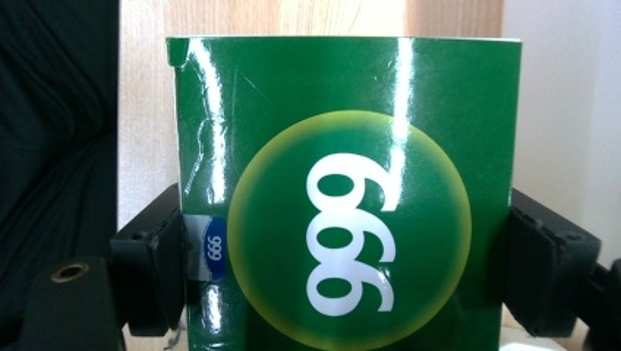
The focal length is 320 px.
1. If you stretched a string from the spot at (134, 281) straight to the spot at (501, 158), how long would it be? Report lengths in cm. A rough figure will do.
roughly 9 cm
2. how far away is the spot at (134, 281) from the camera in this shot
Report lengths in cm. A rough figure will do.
The depth is 7 cm.
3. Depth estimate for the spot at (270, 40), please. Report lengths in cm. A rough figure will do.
The depth is 7 cm.
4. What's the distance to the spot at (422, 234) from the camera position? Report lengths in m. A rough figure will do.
0.08 m.
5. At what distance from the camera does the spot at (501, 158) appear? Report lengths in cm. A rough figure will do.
Around 7 cm.
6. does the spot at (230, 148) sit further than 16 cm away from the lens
no
